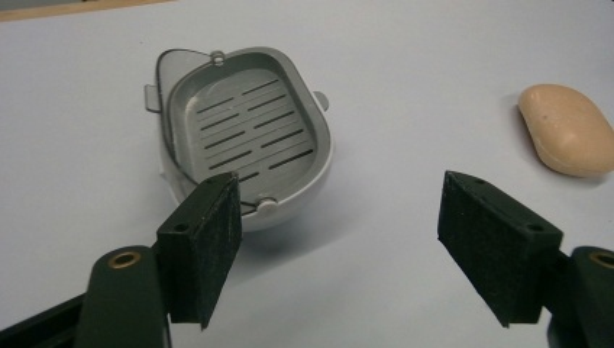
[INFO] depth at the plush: not in frame
